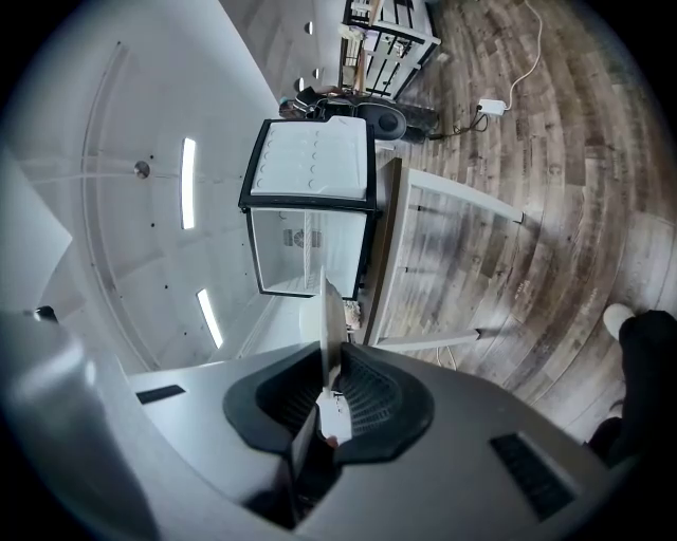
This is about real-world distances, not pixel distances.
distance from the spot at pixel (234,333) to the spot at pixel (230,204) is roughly three hundred fifty-one centimetres
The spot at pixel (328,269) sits ninety centimetres from the camera.
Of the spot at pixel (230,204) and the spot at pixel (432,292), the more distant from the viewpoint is the spot at pixel (230,204).
